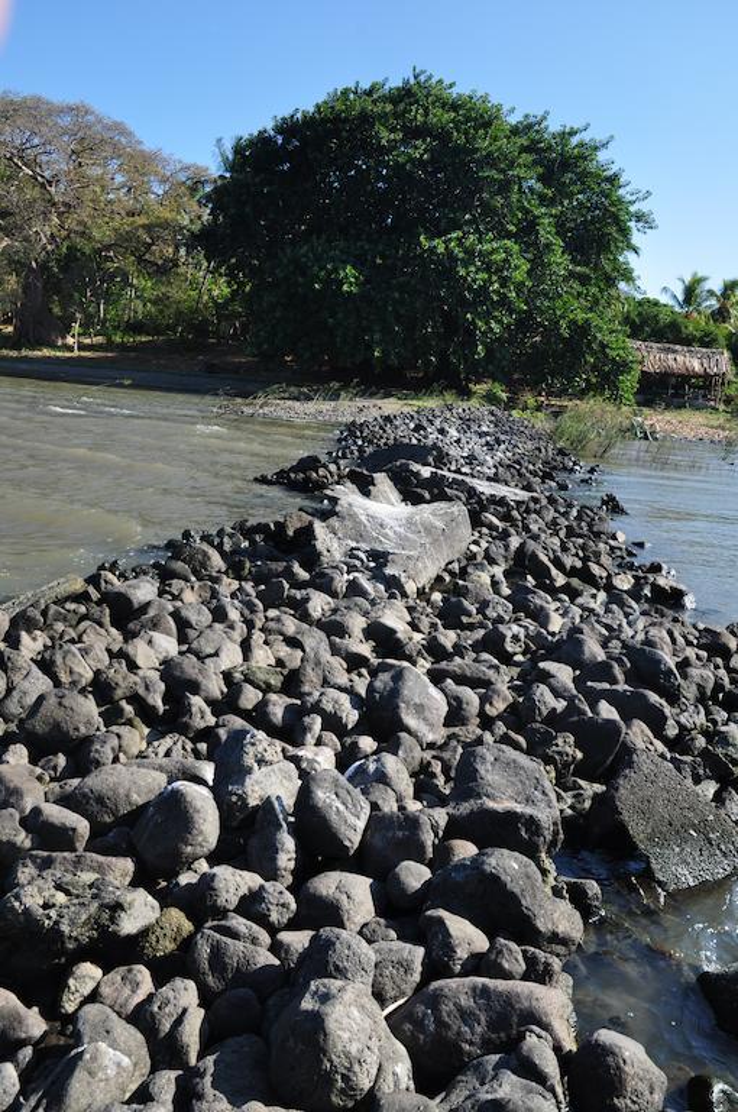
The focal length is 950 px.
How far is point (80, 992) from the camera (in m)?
2.613
